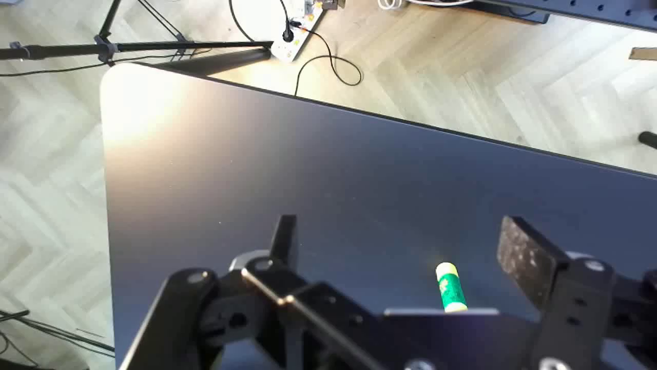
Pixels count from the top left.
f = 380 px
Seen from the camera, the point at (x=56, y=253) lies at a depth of 206.3 centimetres.
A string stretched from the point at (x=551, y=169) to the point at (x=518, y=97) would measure 101.7 centimetres.
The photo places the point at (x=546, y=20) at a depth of 128.6 centimetres.
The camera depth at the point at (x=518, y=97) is 140.5 centimetres.
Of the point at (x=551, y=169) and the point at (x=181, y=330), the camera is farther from the point at (x=551, y=169).
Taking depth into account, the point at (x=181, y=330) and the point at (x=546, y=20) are 154.8 centimetres apart.
